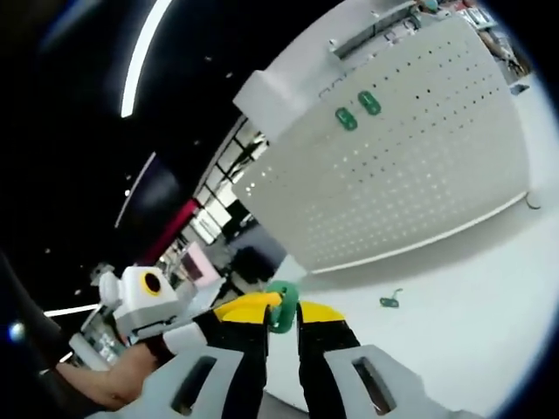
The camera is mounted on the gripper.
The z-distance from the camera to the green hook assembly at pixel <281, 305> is 4.8 in.
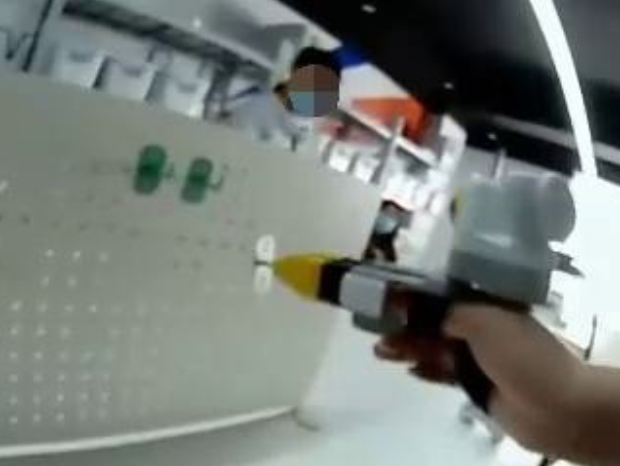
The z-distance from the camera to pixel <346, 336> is 41.8 in.
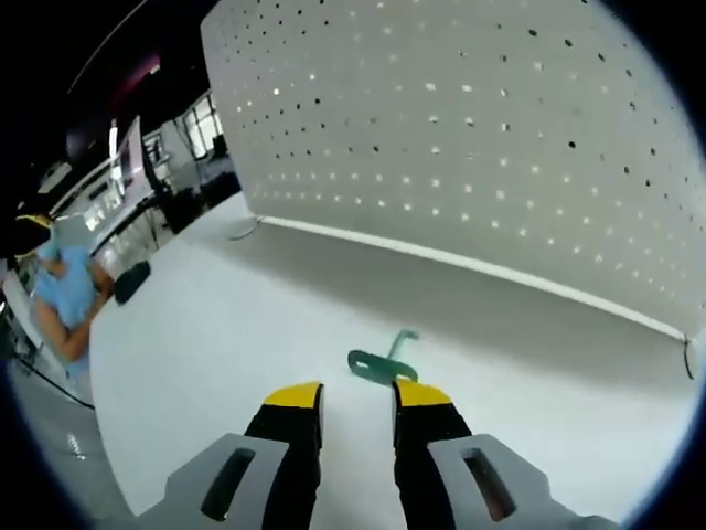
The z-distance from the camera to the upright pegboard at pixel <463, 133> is 5.1 in.
